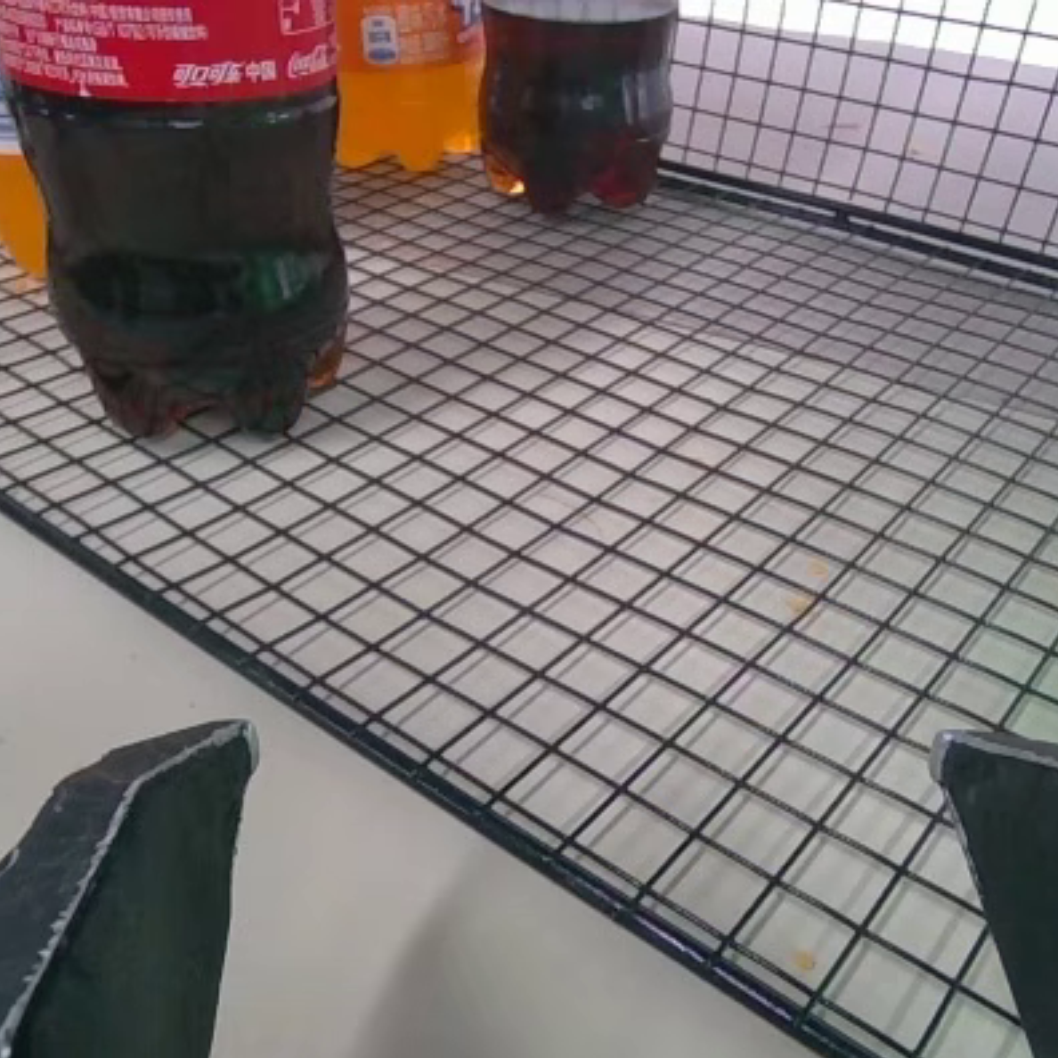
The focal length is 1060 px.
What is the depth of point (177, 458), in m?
0.230
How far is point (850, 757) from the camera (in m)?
0.169
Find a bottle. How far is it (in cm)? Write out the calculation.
Pixel: (174, 121)
Endpoints: (48, 220), (328, 207)
Apparent span = sqrt((328 - 48)^2 + (220 - 207)^2) = 280 px
Actual span: about 5.4 cm
Depth = focal length * actual span / apparent span = 1060 * 5.4 / 280 = 20.4 cm
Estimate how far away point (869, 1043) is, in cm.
12.8
